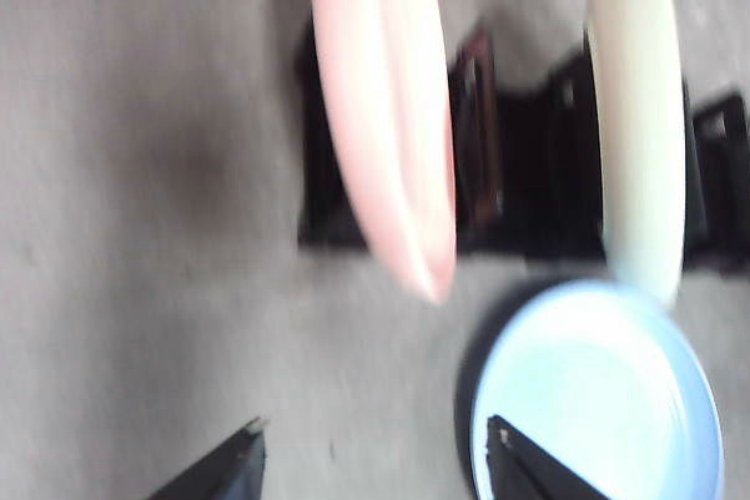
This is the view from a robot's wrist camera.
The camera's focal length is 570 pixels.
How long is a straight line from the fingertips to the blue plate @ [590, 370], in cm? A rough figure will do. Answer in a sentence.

The distance from the fingertips to the blue plate @ [590, 370] is 31 cm.

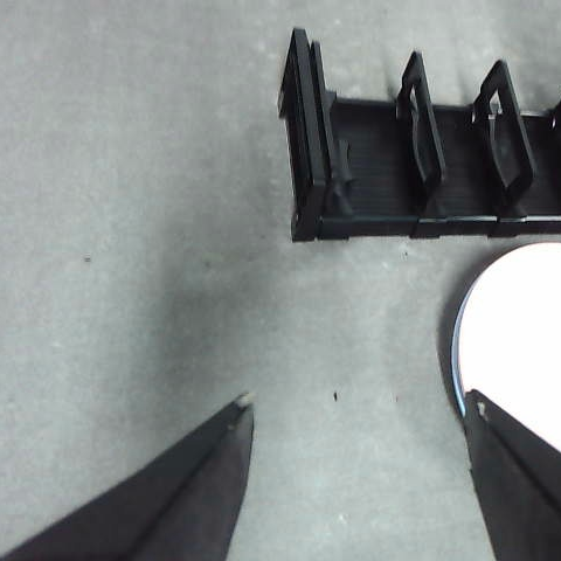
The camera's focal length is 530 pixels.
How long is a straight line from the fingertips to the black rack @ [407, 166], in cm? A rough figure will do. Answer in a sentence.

The distance from the fingertips to the black rack @ [407, 166] is 33 cm.

